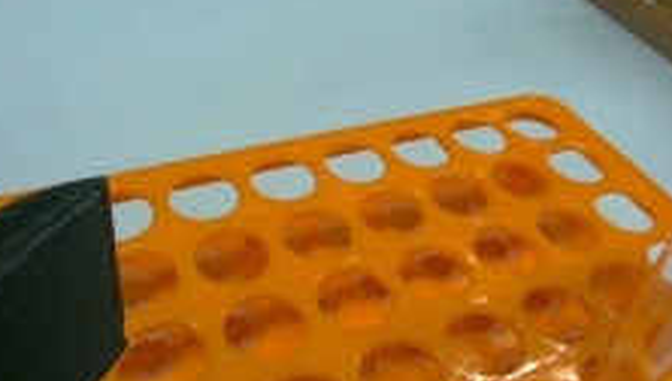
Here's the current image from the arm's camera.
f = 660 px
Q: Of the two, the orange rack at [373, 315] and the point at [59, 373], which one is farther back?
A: The orange rack at [373, 315].
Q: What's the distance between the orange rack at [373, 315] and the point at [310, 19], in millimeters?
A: Around 236 mm.
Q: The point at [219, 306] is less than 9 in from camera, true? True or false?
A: True.
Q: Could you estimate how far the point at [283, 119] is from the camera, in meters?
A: Around 0.289 m.
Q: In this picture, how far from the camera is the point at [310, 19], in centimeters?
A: Around 35.8 cm.
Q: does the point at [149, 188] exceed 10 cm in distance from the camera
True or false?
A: True.
